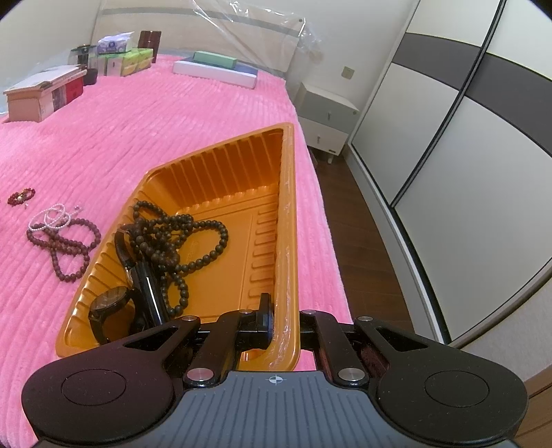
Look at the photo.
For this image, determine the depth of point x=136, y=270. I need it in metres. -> 0.218m.
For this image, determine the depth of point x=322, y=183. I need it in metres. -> 1.641m.
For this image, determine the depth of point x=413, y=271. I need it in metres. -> 1.120m.
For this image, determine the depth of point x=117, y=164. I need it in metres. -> 0.368m.
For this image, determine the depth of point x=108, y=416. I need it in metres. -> 0.035m.
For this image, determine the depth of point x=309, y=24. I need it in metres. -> 1.349m.
